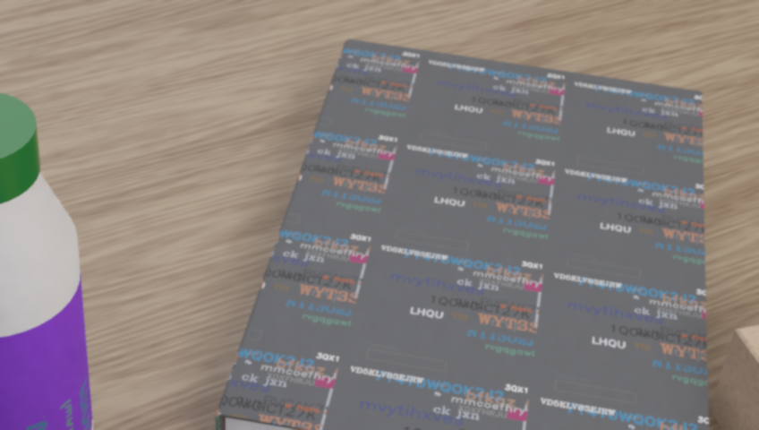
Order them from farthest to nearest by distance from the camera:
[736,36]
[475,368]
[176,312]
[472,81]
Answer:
[736,36], [472,81], [176,312], [475,368]

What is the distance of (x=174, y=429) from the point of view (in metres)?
0.430

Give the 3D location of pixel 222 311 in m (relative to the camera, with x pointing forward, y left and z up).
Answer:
(0.471, 0.051, -0.031)

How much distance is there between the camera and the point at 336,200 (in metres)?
0.493

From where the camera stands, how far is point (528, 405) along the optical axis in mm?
424

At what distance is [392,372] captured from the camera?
0.431m

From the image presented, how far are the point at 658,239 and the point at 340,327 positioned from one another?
118 millimetres

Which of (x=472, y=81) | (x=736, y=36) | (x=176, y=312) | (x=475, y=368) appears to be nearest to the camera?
(x=475, y=368)

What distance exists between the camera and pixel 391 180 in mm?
503

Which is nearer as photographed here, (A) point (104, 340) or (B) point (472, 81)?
(A) point (104, 340)

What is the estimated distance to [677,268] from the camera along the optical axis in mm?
477

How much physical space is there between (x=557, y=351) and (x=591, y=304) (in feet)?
0.085

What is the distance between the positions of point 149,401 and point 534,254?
135 mm

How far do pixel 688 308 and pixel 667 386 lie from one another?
0.037 meters

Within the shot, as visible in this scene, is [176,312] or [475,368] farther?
[176,312]

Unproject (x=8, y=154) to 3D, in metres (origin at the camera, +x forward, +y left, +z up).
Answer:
(0.334, 0.086, 0.014)

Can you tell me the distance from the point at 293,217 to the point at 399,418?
9.5 centimetres

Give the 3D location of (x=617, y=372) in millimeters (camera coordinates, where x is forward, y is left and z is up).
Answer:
(438, -72, -48)

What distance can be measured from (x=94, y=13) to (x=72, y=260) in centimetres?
26.4

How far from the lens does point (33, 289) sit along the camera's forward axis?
35.2cm

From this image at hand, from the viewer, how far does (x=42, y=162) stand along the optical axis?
52.5 cm

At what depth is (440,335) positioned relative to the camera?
44.5cm

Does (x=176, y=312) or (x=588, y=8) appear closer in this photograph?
(x=176, y=312)
